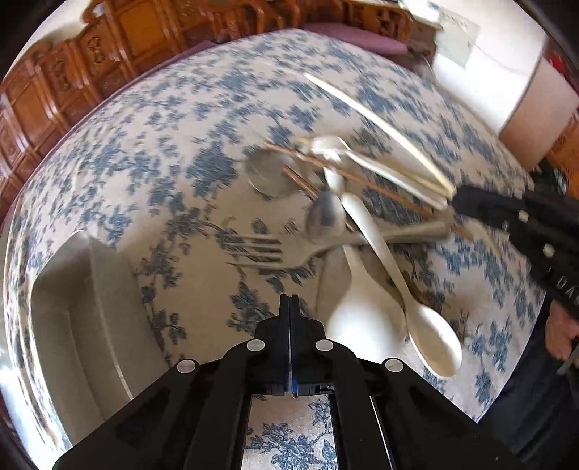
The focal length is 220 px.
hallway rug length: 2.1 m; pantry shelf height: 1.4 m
<question>What is the distance between the camera and the table at (x=203, y=119)? No need to be exact.</question>
<answer>0.23 metres</answer>
<question>Report the depth value at the surface at (x=467, y=292). No need to be exact.</question>
<answer>0.14 metres</answer>
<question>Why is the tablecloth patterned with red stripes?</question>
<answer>It isn't; it has a blue floral pattern.</answer>
<question>Find the depth of the surface at (x=348, y=85). No need to be exact.</question>
<answer>0.25 metres</answer>
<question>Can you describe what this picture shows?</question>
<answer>A black gripper is positioned over a table with a blue and white floral covering, where a pile of spoons, a fork and some thin sticks lies near a grey container.</answer>
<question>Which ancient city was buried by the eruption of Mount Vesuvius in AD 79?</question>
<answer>Pompeii was buried by that eruption.</answer>
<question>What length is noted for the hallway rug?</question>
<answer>2.1 m</answer>
